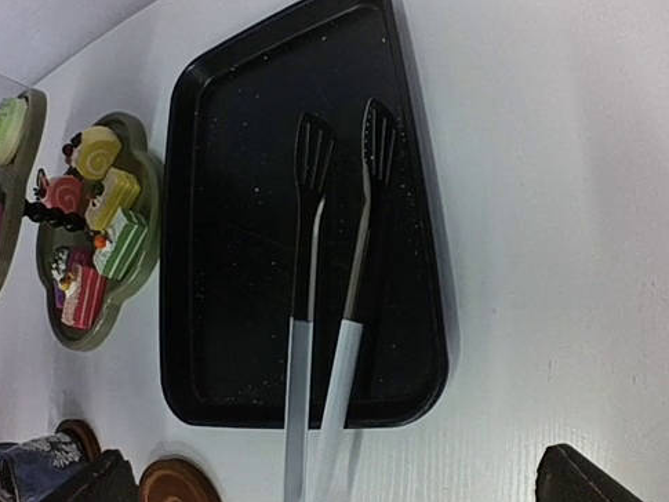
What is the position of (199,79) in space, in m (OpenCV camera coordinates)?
(-0.138, -0.174, 0.447)

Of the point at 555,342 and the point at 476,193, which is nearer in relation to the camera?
the point at 555,342

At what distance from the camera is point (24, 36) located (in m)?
0.646

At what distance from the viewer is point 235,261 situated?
382mm

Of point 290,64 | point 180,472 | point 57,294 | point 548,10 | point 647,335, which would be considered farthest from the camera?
point 57,294

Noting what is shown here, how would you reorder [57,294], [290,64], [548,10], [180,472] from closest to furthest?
[548,10]
[180,472]
[290,64]
[57,294]

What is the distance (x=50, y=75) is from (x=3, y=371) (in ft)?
1.754

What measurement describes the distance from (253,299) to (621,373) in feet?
0.866

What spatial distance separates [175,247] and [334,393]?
0.701ft

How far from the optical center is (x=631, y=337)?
0.734 ft

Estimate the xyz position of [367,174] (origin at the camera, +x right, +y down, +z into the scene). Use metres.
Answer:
(0.020, -0.047, 0.289)

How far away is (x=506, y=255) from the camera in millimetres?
272

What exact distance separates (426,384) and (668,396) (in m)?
0.144

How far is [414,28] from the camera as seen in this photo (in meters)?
0.338

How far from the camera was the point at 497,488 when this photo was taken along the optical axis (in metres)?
0.245

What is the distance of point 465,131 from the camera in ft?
0.987

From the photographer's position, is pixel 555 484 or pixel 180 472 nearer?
pixel 555 484

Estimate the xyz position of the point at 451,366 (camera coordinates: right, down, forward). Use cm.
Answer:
(7.1, 7.0, 27.6)

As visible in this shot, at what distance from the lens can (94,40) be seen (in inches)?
27.11

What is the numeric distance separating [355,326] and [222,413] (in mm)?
147

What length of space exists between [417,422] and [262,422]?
0.106 m

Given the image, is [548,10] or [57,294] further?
[57,294]

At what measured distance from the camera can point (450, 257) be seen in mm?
291
